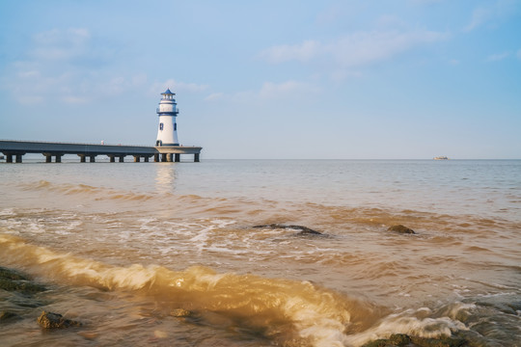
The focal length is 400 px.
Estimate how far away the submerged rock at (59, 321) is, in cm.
316.4
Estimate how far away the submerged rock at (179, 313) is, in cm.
355.3
